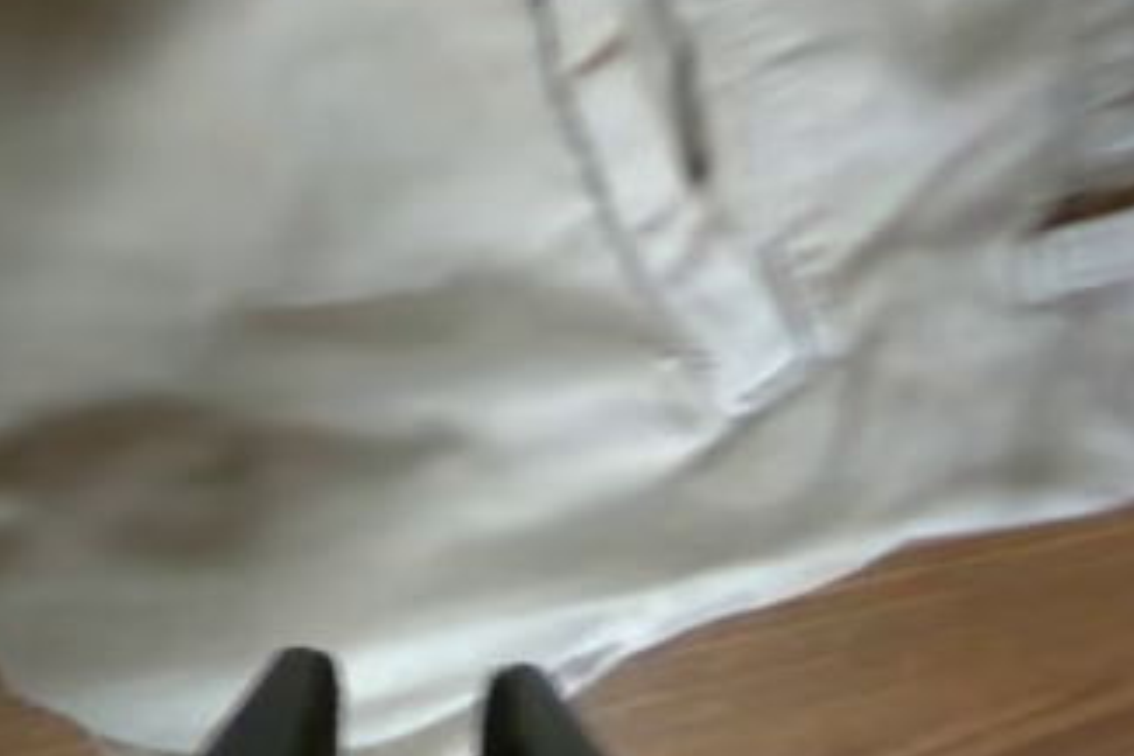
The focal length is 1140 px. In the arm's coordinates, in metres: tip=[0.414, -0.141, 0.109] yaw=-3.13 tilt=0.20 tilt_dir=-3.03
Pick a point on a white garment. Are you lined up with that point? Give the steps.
White garment: pixel (705, 1)
Where the gripper would land: (285, 232)
Error right in the picture ~ 0.074 m
Error up in the picture ~ 0.035 m
Picture right, in the arm's axes = (cos(yaw), sin(yaw)) = (cos(-3.13), sin(-3.13)) = (-1.000, -0.012)
Picture up, in the arm's axes = (-sin(yaw), cos(yaw)) = (0.012, -1.000)
Move = error right * picture right + error up * picture up = 0.074 * (-1.000, -0.012) + 0.035 * (0.012, -1.000) = (-0.074, -0.036) m
Goal = tip + move = (0.414, -0.141) + (-0.074, -0.036) = (0.340, -0.177) m
Length of the move = sqrt((-0.074)**2 + (-0.036)**2) = 0.082 m
Lined up (within 0.02 m)? 0.082 >= 0.02, so no
